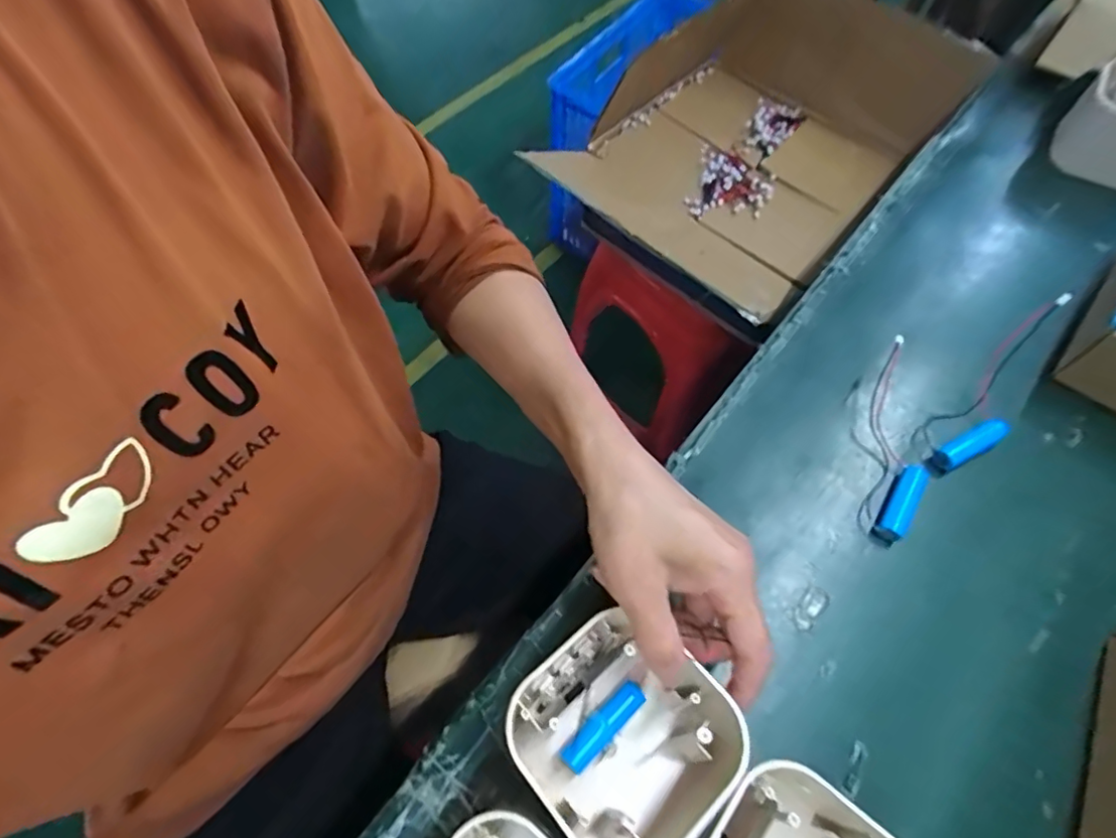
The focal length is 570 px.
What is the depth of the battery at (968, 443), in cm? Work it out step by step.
Edge pixels: (931, 468), (1007, 423)
Real size: about 5.8 cm
Size in the image = sqrt((1007 - 931)^2 + (468 - 423)^2) = 88 px
Depth = focal length * real size / size in the image = 570 * 5.8 / 88 = 37.6 cm
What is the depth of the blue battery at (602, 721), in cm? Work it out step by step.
Edge pixels: (638, 683), (567, 767)
Real size: about 5.6 cm
Size in the image = sqrt((638 - 567)^2 + (767 - 683)^2) = 110 px
Depth = focal length * real size / size in the image = 570 * 5.6 / 110 = 29.0 cm
